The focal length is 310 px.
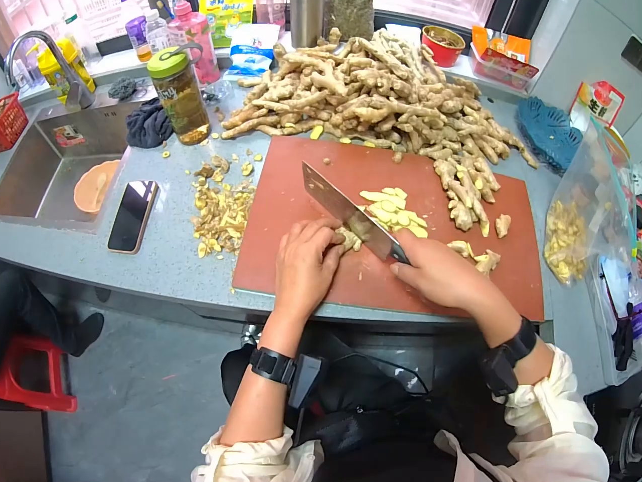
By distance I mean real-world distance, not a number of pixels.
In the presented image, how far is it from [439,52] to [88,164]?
1.16m

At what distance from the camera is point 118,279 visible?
449mm

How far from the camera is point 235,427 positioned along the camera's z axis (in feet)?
1.01

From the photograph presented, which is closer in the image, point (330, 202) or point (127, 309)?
point (330, 202)

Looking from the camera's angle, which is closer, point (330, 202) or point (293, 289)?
point (293, 289)

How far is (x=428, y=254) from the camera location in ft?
1.11

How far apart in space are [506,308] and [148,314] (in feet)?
4.45

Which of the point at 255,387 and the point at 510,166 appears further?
the point at 510,166

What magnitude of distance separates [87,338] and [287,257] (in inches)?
53.66

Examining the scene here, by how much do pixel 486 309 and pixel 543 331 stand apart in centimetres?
30.9

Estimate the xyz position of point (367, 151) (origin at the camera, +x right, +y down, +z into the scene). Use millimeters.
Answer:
(87, -166, 549)

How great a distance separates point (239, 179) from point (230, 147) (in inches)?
3.54

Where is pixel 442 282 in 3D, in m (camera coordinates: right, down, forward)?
(0.135, 0.046, 0.322)

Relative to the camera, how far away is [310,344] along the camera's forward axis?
0.66 meters

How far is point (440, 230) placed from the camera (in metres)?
0.49

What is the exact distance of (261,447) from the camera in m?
0.29

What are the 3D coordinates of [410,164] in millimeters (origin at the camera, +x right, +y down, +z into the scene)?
(165, -142, 540)

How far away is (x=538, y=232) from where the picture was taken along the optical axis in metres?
0.51

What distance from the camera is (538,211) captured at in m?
0.53

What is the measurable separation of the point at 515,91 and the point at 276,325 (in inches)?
32.88

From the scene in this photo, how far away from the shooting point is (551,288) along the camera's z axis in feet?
1.51

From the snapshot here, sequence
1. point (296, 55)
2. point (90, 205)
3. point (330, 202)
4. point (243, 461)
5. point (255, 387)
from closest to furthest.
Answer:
point (243, 461), point (255, 387), point (330, 202), point (296, 55), point (90, 205)

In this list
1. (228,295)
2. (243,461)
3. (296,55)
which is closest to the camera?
(243,461)
